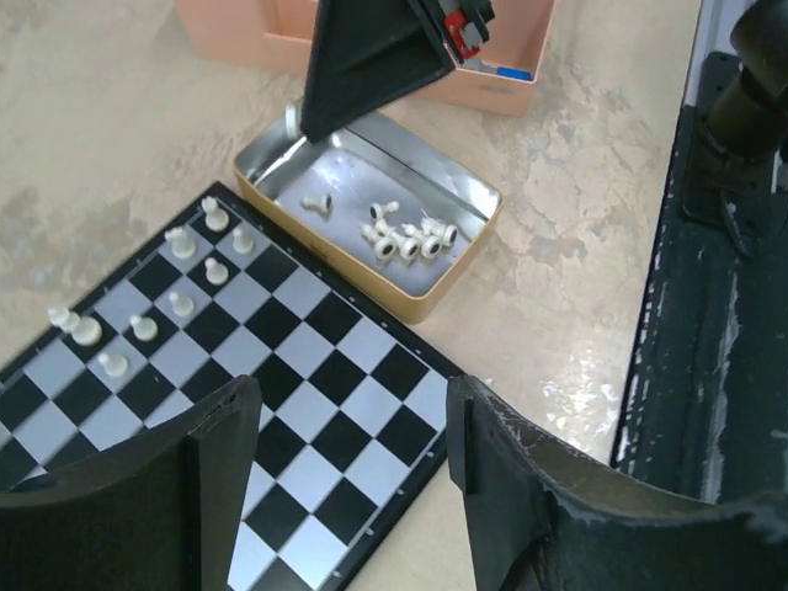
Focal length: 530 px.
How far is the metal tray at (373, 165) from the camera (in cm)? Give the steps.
Actual span ≈ 18.7 cm
Edge pixels: (274, 123), (465, 250)
Span in pixels = √((465 - 274)² + (250 - 123)²) = 229 px
Depth = focal length × actual span / span in pixels = 530 × 18.7 / 229 = 43.3 cm
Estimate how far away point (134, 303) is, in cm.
39.5
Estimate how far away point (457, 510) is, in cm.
35.9
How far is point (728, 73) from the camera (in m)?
0.50
